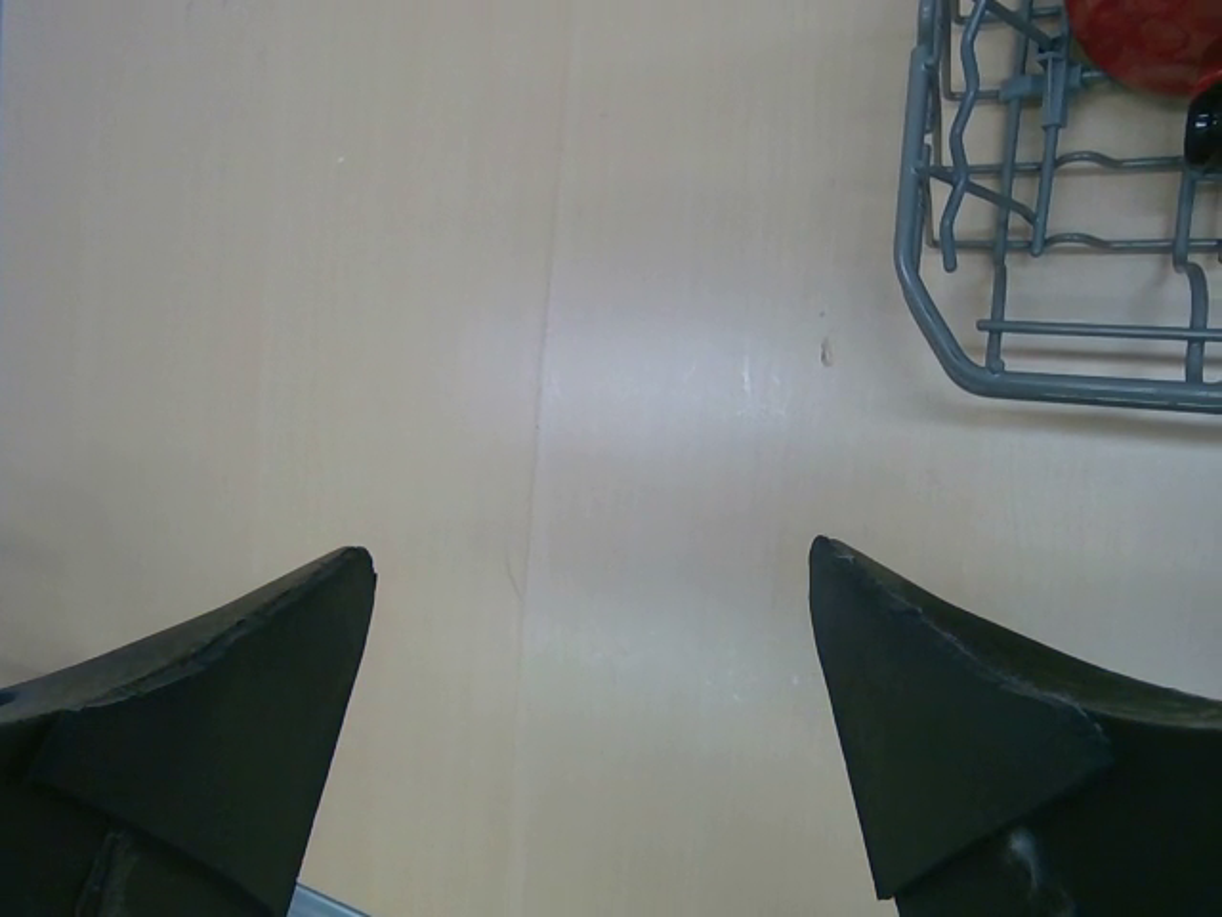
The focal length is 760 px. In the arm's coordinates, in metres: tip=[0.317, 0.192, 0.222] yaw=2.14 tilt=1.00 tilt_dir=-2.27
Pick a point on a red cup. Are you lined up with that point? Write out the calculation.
Red cup: at (1156, 46)
Spot straight below the gripper: (795, 531)
Error right in the picture: about 0.127 m
Error up in the picture: about 0.155 m
Picture right, in the arm's axes = (cos(yaw), sin(yaw)) = (cos(2.14), sin(2.14)) = (-0.539, 0.842)
Picture up, in the arm's axes = (-sin(yaw), cos(yaw)) = (-0.842, -0.539)
Move = error right * picture right + error up * picture up = 0.127 * (-0.539, 0.842) + 0.155 * (-0.842, -0.539) = (-0.199, 0.023) m
Goal = tip + move = (0.317, 0.192) + (-0.199, 0.023) = (0.118, 0.215) m
Length of the move = sqrt((-0.199)^2 + 0.023^2) = 0.200 m
Lined up (within 0.02 m)? 0.200 >= 0.02, so no
